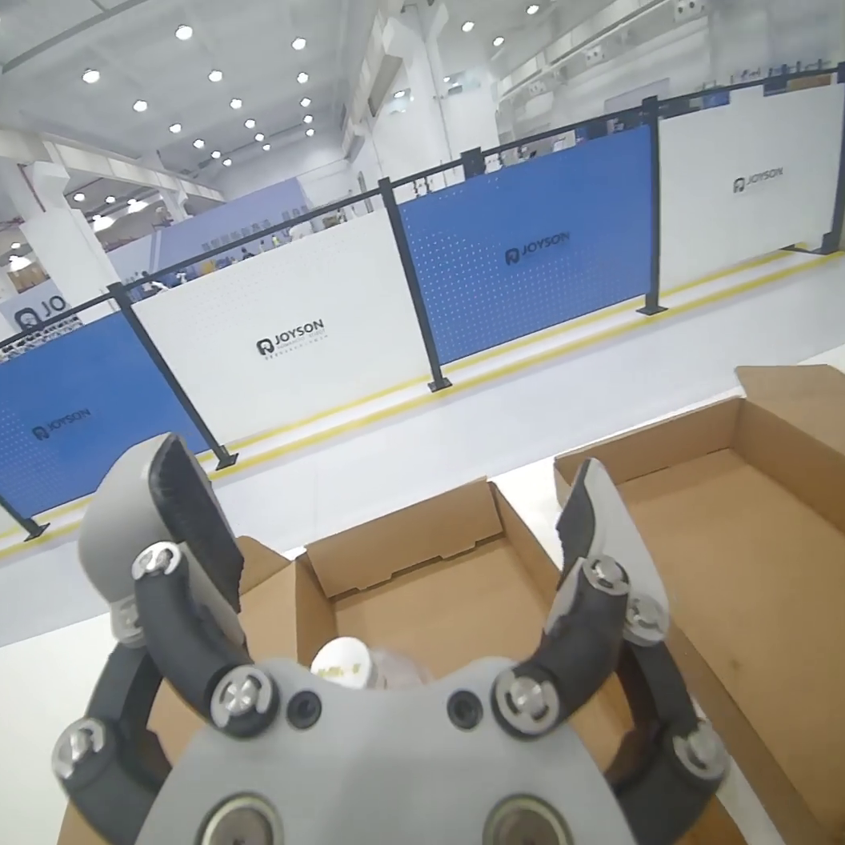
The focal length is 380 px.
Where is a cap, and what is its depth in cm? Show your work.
Pixel: (344, 661)
Opposite edges: (319, 650), (377, 672)
Span in the image = sqrt((377 - 319)^2 + (672 - 650)^2) = 62 px
True span: about 2.8 cm
Distance from the camera = focal length * true span / span in the image = 380 * 2.8 / 62 = 17.2 cm
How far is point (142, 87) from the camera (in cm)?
329.6
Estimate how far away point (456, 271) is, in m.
2.166
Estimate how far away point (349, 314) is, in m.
2.203
